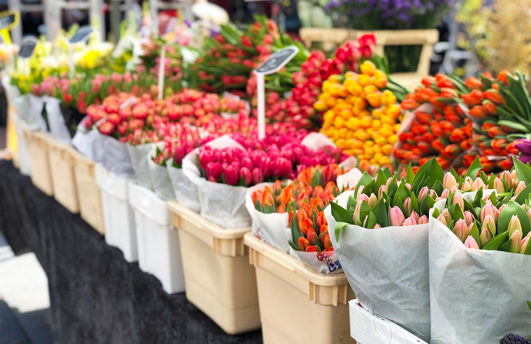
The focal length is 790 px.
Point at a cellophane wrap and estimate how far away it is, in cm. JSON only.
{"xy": [387, 269], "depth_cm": 170.9}
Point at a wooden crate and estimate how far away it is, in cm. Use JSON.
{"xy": [381, 42], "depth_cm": 360.3}
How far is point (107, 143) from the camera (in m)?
2.85
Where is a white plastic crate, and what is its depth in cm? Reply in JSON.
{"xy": [156, 238], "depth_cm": 268.0}
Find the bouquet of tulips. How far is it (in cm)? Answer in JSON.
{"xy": [390, 241], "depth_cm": 168.6}
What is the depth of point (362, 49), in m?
2.78
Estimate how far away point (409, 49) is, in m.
3.77
